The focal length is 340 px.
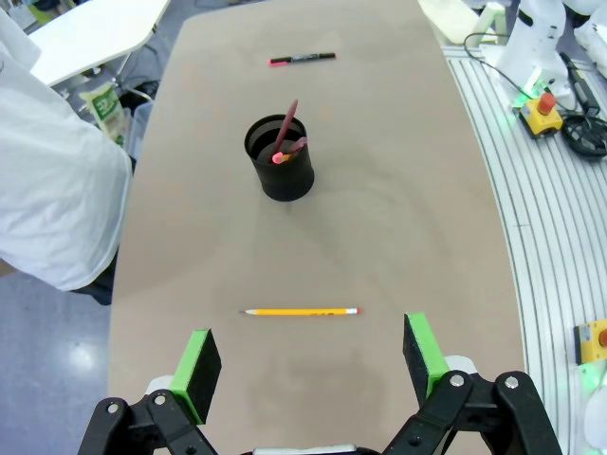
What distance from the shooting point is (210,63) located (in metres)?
0.658

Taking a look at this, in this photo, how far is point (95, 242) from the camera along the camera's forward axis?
1.963 feet

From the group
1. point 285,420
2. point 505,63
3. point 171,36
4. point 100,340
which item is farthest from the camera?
point 171,36

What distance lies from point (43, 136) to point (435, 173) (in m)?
0.658

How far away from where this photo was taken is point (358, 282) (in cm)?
45.3

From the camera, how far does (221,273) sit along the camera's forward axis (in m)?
0.481

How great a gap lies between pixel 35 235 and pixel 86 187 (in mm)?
135

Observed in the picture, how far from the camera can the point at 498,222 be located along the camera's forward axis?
0.456m

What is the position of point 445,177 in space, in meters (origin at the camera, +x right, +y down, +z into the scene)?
(0.214, -0.090, 0.493)

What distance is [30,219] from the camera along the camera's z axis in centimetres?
46.1

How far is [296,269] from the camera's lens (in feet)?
1.542

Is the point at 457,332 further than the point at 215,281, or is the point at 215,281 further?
the point at 215,281

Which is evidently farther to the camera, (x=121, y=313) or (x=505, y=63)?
(x=505, y=63)

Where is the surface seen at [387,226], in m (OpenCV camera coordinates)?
(0.116, -0.015, 0.477)

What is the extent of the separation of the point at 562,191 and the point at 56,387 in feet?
7.385

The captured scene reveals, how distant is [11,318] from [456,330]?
2.387 m

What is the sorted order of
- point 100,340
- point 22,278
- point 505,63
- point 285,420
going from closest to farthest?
point 285,420 → point 505,63 → point 100,340 → point 22,278

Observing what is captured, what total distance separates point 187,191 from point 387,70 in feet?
1.399

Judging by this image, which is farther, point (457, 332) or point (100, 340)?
point (100, 340)

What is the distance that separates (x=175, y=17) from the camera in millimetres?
2329

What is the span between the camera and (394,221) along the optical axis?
1.568ft

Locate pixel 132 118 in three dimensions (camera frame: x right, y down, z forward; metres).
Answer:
(-1.015, -0.690, 1.768)

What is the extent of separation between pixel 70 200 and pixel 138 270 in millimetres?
203
